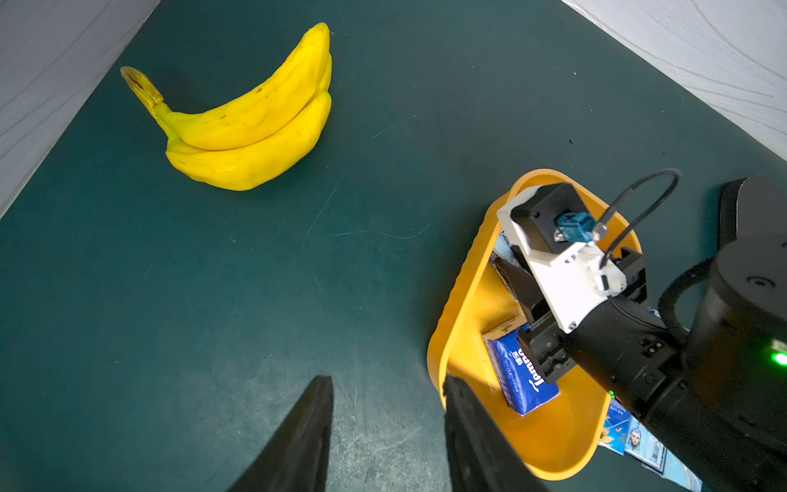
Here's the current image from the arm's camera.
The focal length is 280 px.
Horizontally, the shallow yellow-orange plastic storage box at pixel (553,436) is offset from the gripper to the right.
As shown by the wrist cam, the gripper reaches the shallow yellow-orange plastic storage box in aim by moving down.
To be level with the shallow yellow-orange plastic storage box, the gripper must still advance 10 cm.
